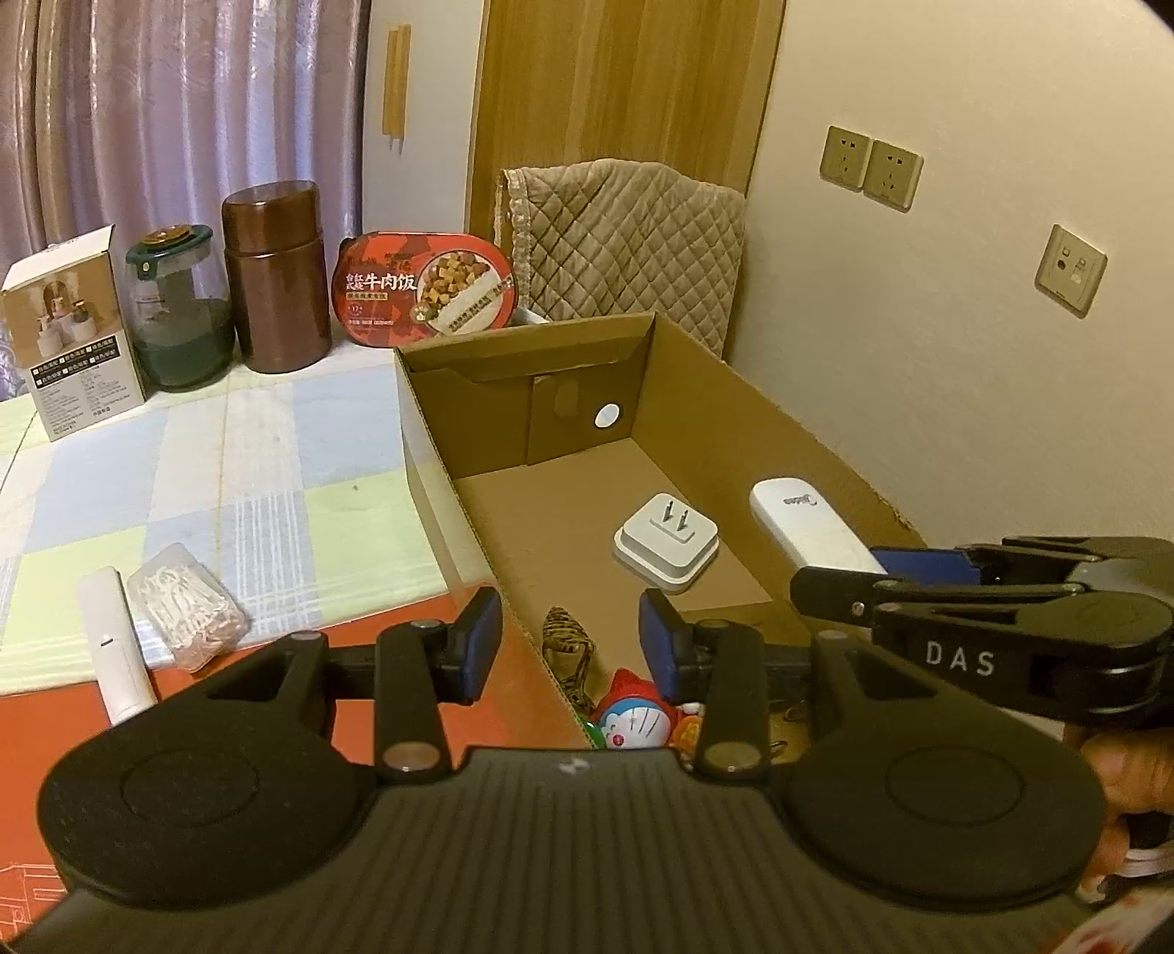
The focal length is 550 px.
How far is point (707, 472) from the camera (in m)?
0.42
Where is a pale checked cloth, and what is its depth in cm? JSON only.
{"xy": [221, 470], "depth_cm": 40.7}
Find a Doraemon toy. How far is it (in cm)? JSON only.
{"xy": [632, 716], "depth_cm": 25.6}
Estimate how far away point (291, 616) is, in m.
0.32
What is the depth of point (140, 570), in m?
0.29
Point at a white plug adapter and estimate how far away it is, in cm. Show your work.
Pixel: (666, 540)
Edge pixels: (632, 515), (704, 571)
Size in pixels = √((704 − 632)² + (571 − 515)²) = 91 px
True size ≈ 6.5 cm
Distance = focal length × true size ÷ size in pixels = 550 × 6.5 ÷ 91 = 39.3 cm
